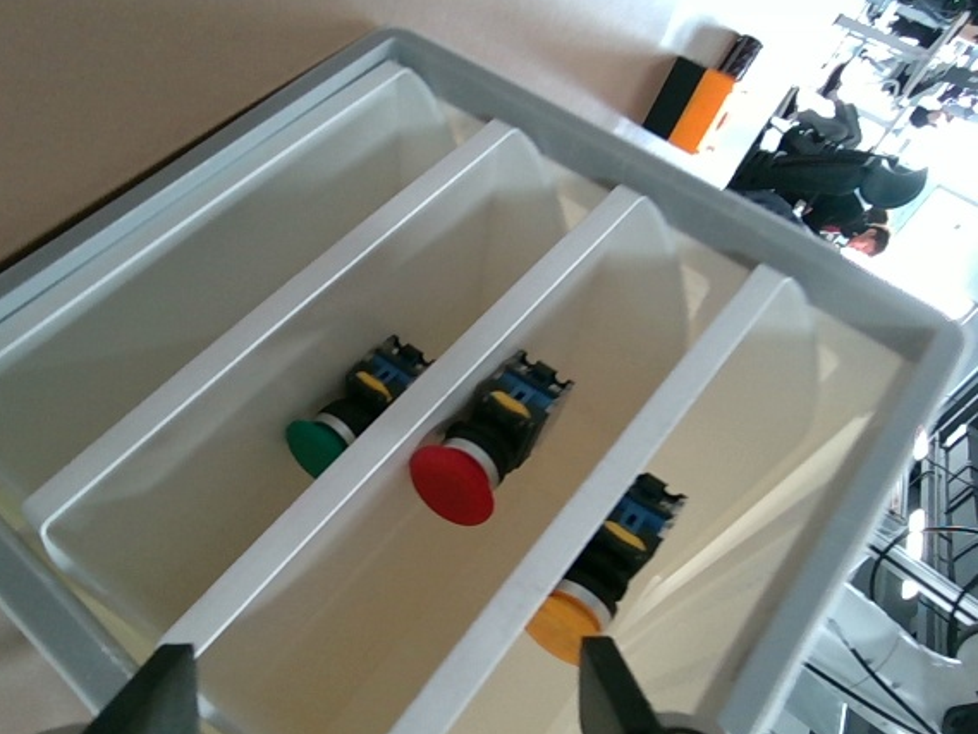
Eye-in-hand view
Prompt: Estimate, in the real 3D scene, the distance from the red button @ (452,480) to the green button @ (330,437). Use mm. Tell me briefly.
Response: Close to 50 mm.

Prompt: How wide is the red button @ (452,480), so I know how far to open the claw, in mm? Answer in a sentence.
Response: I'd put it at 35 mm.

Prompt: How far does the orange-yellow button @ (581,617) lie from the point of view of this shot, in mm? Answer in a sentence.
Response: It's 222 mm away.

